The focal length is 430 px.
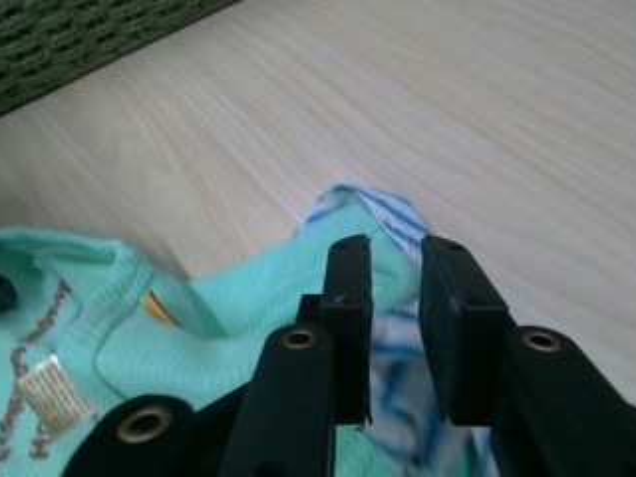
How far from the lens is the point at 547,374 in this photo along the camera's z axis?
0.194 feet

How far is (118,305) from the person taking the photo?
0.608ft

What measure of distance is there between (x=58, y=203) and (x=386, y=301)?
19.2cm

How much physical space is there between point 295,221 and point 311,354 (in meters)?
0.158

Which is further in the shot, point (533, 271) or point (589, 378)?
point (533, 271)

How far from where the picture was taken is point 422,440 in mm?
154

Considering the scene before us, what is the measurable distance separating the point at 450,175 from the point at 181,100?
0.584ft

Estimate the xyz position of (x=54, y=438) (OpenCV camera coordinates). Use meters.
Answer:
(-0.106, 0.081, 0.182)

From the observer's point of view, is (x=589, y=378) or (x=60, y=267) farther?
(x=60, y=267)

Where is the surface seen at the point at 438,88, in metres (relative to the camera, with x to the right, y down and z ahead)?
(0.074, -0.093, 0.261)

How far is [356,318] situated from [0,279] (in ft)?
0.640

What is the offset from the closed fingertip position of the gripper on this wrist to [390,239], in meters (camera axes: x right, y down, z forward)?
(0.016, -0.006, 0.085)

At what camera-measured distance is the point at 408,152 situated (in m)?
0.236

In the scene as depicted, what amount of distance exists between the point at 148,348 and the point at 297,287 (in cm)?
6.3

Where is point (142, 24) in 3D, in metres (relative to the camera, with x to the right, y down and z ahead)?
(-0.123, -0.150, 0.312)

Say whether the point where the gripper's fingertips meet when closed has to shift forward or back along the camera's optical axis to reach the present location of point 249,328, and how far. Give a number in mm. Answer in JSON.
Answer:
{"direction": "forward", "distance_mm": 77}

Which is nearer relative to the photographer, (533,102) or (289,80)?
(533,102)

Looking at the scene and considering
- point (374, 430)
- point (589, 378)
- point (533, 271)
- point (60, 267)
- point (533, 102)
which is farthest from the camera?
point (533, 102)

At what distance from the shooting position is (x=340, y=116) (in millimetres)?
258

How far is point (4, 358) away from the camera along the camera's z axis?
0.204 meters

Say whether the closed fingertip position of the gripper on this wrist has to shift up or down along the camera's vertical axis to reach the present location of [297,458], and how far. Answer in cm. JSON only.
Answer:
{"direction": "down", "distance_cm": 1.8}

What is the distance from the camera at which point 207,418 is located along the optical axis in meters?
0.062

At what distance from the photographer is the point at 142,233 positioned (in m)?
0.232

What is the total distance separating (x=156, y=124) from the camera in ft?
0.906

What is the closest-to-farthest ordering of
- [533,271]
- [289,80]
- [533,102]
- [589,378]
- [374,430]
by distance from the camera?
1. [589,378]
2. [374,430]
3. [533,271]
4. [533,102]
5. [289,80]

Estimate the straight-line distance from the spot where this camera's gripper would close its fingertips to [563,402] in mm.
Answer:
62

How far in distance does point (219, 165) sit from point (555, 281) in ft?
0.604
